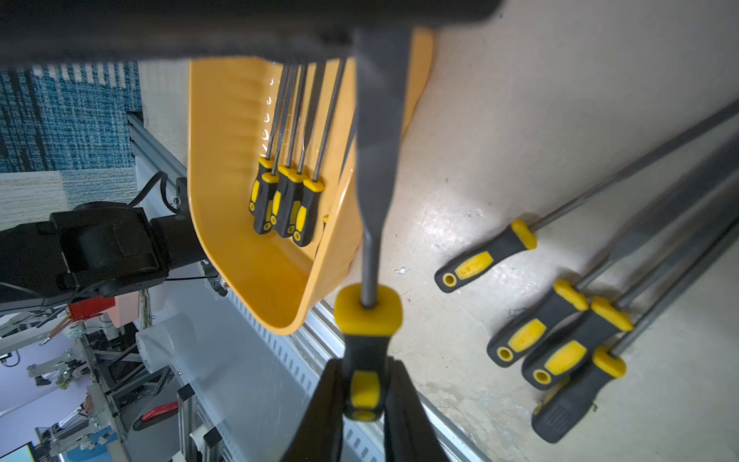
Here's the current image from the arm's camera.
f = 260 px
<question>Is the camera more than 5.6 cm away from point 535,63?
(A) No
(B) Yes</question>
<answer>(B)</answer>
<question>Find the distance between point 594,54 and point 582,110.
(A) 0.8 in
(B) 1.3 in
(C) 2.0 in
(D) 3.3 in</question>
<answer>(A)</answer>
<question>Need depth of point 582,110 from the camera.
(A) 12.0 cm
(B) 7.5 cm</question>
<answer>(A)</answer>
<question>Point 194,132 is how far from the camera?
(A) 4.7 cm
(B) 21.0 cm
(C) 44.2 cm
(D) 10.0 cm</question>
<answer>(B)</answer>
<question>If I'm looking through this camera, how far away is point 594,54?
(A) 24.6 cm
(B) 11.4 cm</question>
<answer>(B)</answer>
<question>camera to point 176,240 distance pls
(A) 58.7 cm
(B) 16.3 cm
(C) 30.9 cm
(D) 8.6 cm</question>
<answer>(C)</answer>
